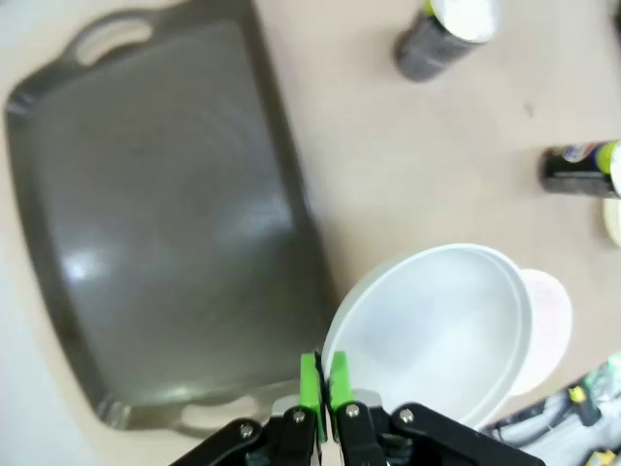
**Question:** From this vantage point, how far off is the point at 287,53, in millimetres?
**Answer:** The camera is 282mm from the point at 287,53.

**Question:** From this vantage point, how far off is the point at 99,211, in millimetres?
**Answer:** The camera is 290mm from the point at 99,211.

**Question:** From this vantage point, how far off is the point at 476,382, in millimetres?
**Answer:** The camera is 157mm from the point at 476,382.

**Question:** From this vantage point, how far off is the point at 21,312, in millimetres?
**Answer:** The camera is 300mm from the point at 21,312.

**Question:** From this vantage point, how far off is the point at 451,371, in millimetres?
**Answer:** The camera is 159mm from the point at 451,371.

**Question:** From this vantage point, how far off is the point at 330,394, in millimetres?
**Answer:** The camera is 110mm from the point at 330,394.

